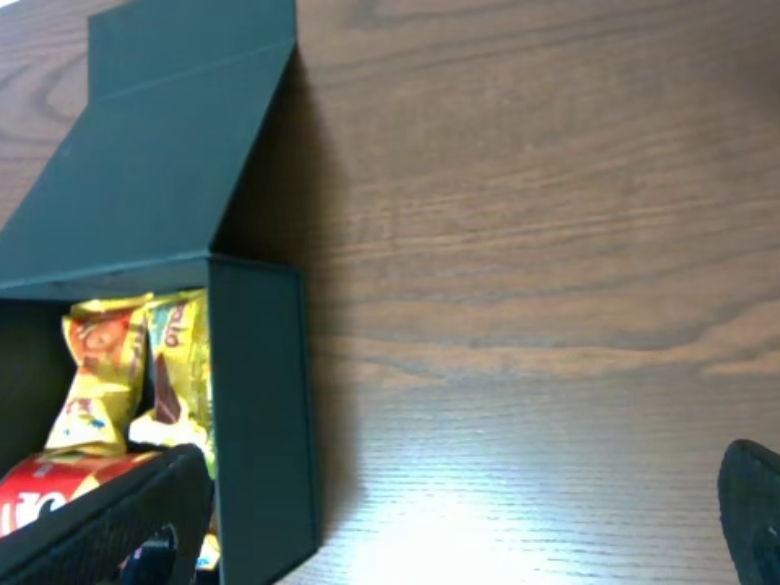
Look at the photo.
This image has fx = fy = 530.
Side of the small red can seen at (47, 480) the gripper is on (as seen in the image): right
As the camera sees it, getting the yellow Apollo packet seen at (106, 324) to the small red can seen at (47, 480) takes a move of 0.6 centimetres left, 9.2 centimetres down and 4.5 centimetres back.
